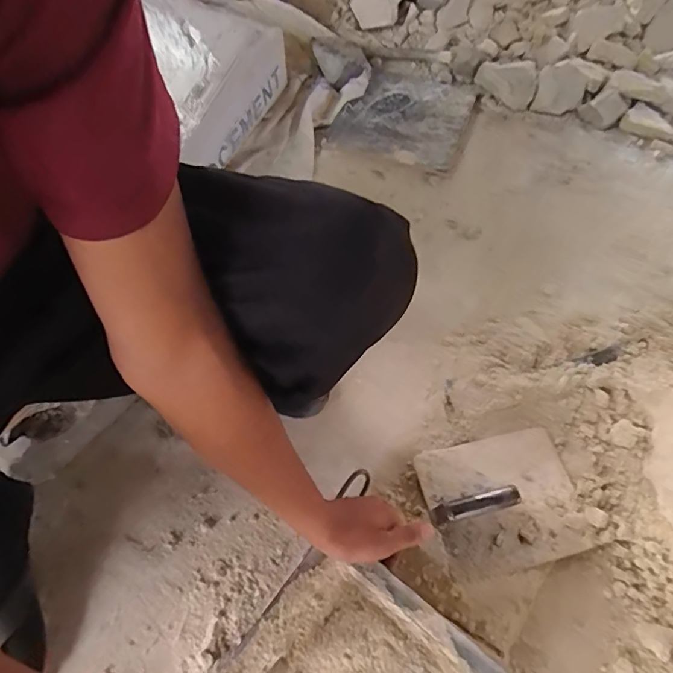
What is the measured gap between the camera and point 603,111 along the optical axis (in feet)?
2.983

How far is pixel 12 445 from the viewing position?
560mm

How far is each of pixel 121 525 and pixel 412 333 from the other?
484 mm

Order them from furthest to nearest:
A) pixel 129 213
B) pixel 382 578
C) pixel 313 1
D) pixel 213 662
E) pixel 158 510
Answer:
1. pixel 313 1
2. pixel 158 510
3. pixel 213 662
4. pixel 382 578
5. pixel 129 213

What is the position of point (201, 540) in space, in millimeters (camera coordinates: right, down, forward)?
(-174, 264, 615)

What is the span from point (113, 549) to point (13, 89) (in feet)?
1.894

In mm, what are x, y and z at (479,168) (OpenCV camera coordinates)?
(266, -312, 883)

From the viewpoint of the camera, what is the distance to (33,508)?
2.009 feet

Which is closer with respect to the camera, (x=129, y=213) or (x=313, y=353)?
(x=129, y=213)

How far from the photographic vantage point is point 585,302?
77.4 cm

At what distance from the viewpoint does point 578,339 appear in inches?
28.70

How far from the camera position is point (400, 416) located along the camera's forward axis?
2.235 ft

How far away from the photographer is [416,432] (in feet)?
2.204

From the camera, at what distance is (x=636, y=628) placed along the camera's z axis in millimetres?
574

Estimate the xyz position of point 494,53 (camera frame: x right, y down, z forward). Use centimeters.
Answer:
(31.6, -56.5, 95.1)

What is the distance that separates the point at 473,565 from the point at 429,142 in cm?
70.9

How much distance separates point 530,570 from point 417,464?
18.4 centimetres

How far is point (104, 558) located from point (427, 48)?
106.9 cm

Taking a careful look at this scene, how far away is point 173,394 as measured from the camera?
32.6 centimetres

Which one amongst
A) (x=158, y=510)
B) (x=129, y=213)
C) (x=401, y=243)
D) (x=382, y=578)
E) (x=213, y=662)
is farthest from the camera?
(x=158, y=510)

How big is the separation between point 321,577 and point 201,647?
19.7 cm

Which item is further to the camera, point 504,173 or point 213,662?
point 504,173

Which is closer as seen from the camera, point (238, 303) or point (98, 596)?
point (238, 303)
